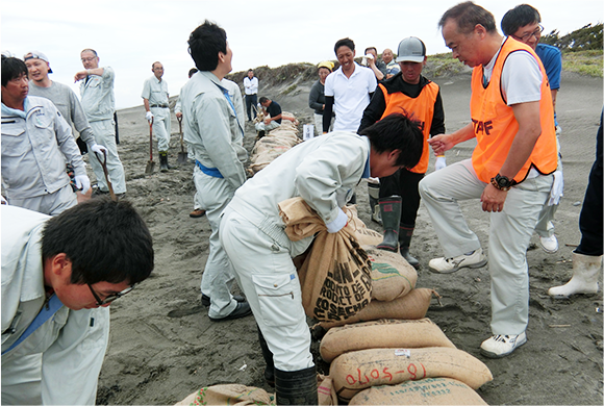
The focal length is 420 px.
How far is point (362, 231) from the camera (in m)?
2.928
